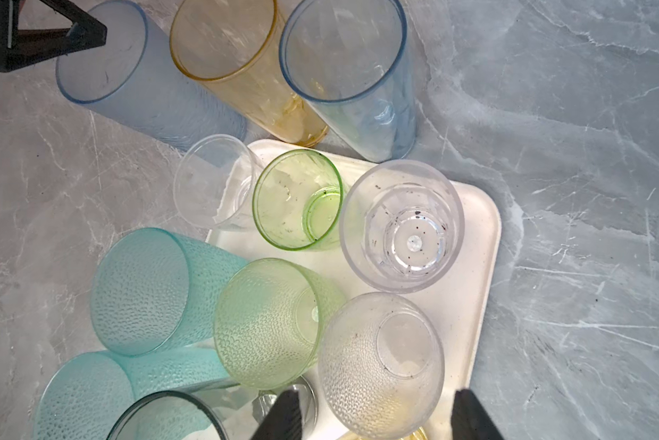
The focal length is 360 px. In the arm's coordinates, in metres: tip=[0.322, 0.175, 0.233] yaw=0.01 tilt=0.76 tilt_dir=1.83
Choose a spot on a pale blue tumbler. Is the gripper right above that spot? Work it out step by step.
Pale blue tumbler: pixel (370, 113)
Spot straight below the gripper: (426, 352)
Gap right in the picture ≈ -0.029 m
Gap up in the picture ≈ 0.136 m
Picture right, in the arm's axes = (cos(yaw), sin(yaw)) = (cos(0.01), sin(0.01)) = (1.000, 0.010)
Picture up, in the arm's axes = (-sin(yaw), cos(yaw)) = (-0.010, 1.000)
Move = gap right × picture right + gap up × picture up = -0.029 × (1.000, 0.010) + 0.136 × (-0.010, 1.000) = (-0.030, 0.136) m
New position = tip + move = (0.322, 0.175) + (-0.030, 0.136) = (0.292, 0.311) m
Distance to move = √((-0.030)² + 0.136²) = 0.139 m
Lined up (within 0.02 m)? 0.139 ≥ 0.02, so no
